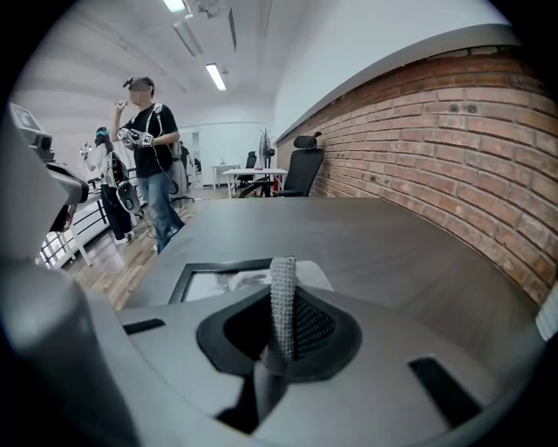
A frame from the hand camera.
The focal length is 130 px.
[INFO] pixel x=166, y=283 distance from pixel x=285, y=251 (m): 0.185
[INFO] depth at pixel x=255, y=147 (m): 4.105
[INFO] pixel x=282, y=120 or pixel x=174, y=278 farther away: pixel x=282, y=120
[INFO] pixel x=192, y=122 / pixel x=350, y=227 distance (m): 5.517
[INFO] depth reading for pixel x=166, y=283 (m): 0.133
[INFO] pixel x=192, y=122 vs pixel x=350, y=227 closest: pixel x=350, y=227
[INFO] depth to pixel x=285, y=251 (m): 0.217
